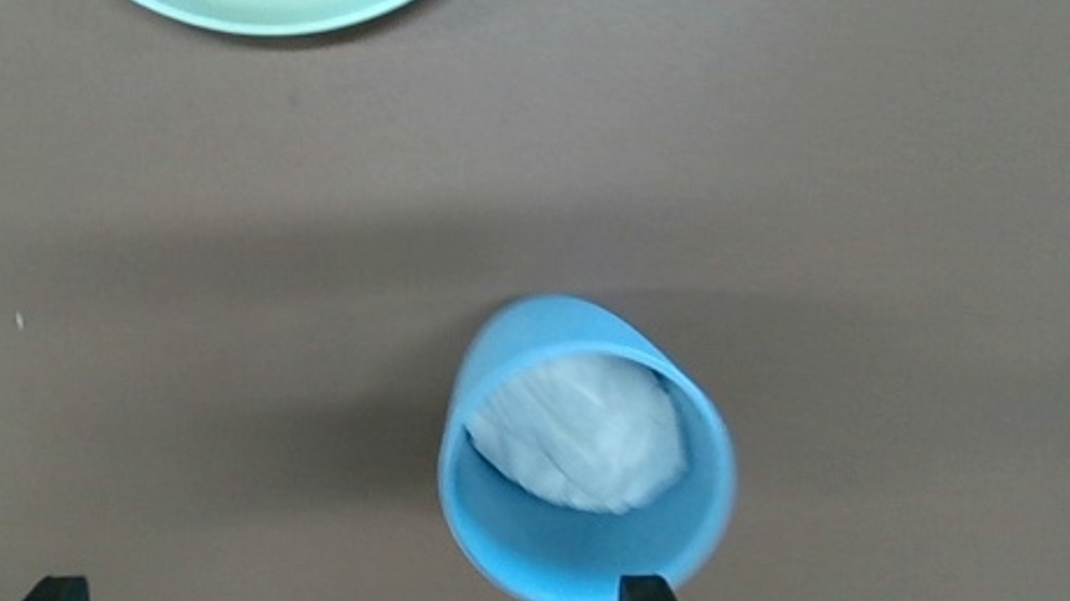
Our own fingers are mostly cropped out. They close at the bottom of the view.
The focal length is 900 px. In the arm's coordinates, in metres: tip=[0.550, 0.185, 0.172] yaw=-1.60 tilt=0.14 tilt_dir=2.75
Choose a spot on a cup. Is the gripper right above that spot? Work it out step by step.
Cup: at (586, 455)
Where the gripper would land: (410, 316)
Error right in the image: about 0.059 m
Error up in the image: about -0.029 m
Image right, in the arm's axes = (cos(yaw), sin(yaw)) = (cos(-1.60), sin(-1.60)) = (-0.029, -1.000)
Image up, in the arm's axes = (-sin(yaw), cos(yaw)) = (1.000, -0.029)
Move = error right * image right + error up * image up = 0.059 * (-0.029, -1.000) + (-0.029) * (1.000, -0.029) = (-0.031, -0.058) m
Goal = tip + move = (0.550, 0.185) + (-0.031, -0.058) = (0.519, 0.127) m
Distance to move = sqrt((-0.031)^2 + (-0.058)^2) = 0.066 m
Lined up (within 0.02 m)? 0.066 >= 0.02, so no
